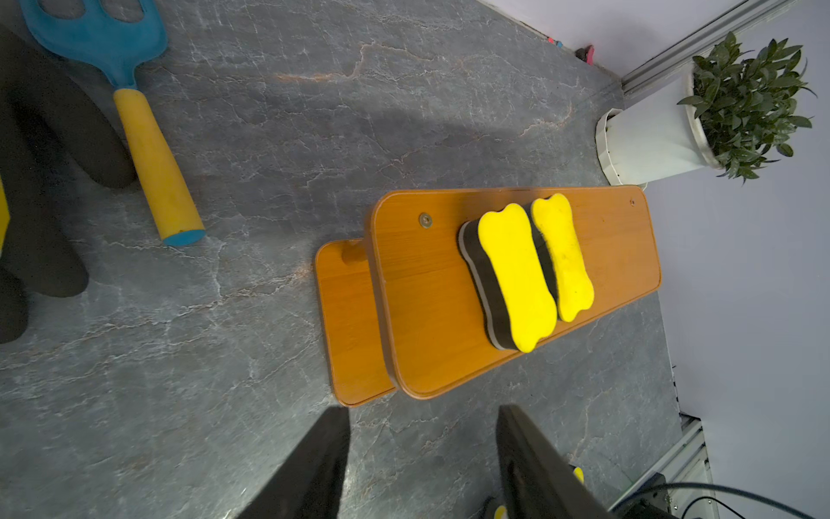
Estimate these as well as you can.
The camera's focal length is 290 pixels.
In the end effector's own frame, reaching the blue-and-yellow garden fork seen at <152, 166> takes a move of 17.7 centimetres left, 5.1 centimetres up and 13.6 centimetres forward.
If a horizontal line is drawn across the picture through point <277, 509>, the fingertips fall above it.
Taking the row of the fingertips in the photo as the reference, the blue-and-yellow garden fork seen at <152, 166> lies above it.
